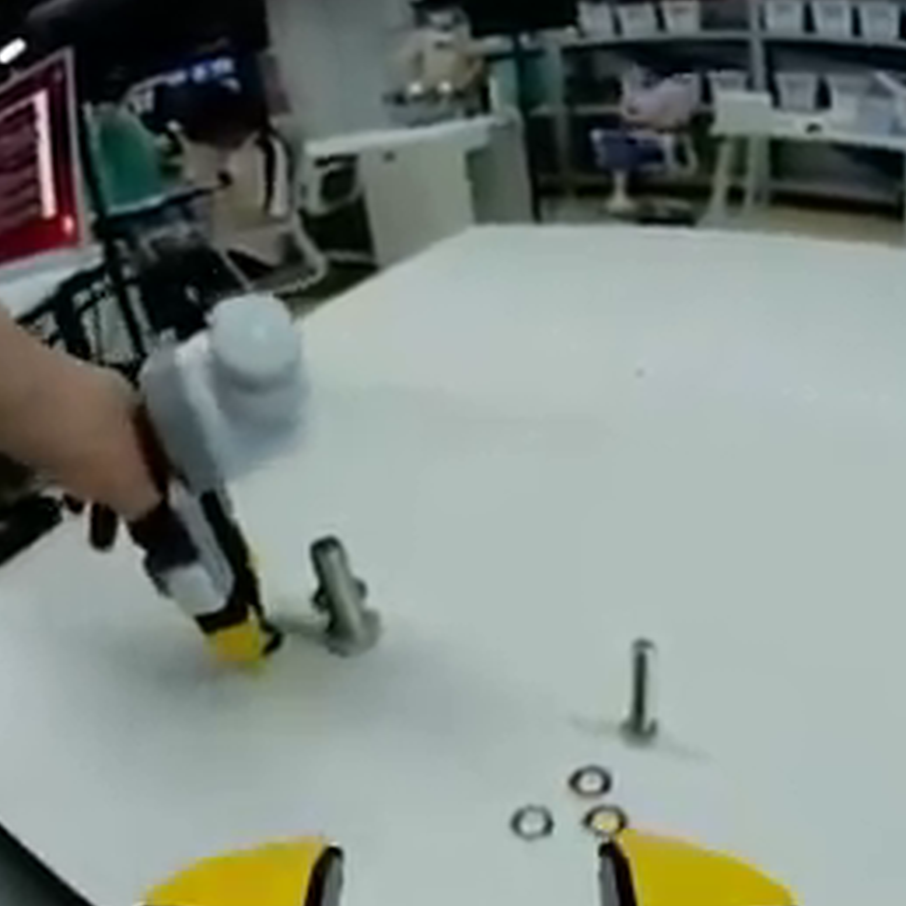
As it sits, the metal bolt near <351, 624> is 6.4 cm tall.
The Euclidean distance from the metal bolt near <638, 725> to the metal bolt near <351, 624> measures 16.4 cm.
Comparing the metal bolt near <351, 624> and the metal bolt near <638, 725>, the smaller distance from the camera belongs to the metal bolt near <638, 725>.
